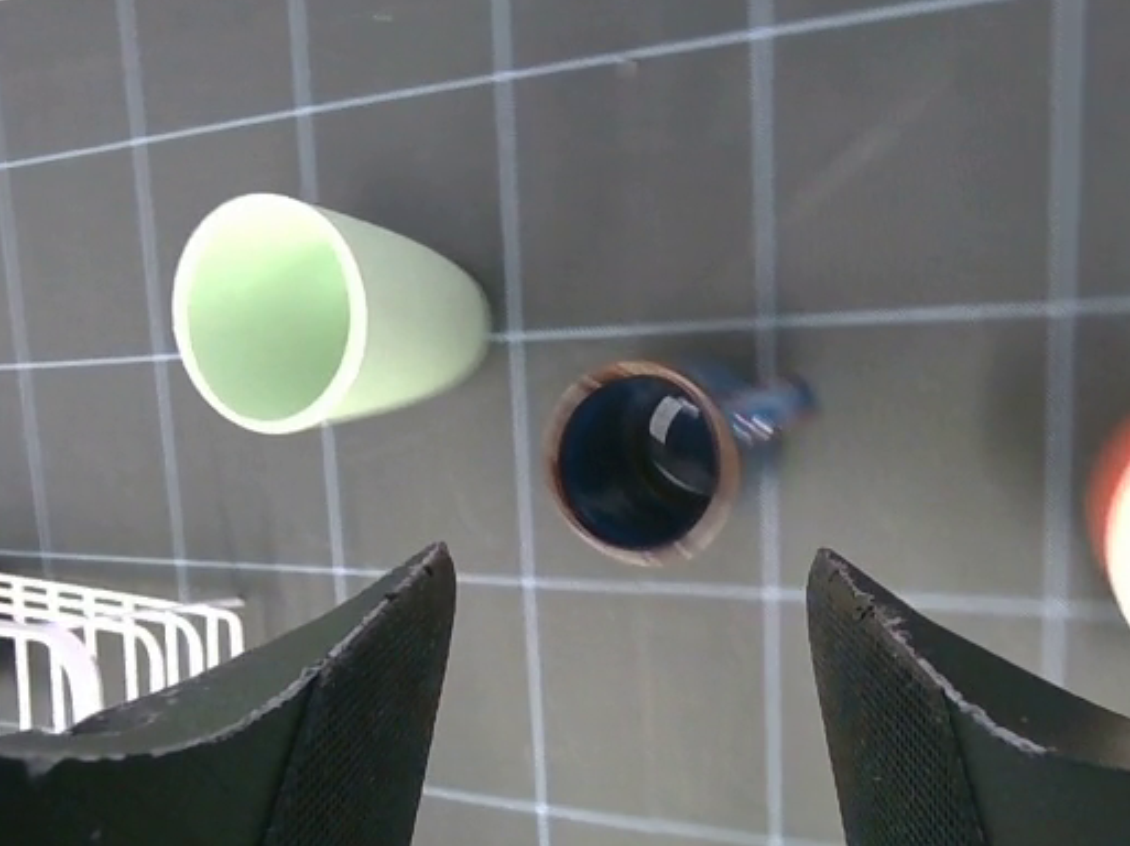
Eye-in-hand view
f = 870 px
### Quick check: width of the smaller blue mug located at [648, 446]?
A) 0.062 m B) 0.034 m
A

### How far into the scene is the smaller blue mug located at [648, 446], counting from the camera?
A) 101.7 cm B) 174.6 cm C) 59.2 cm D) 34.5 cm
D

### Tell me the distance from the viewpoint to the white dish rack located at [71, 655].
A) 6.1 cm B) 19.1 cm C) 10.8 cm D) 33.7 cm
D

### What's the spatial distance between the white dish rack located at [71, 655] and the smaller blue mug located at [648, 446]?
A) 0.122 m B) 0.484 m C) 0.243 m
C

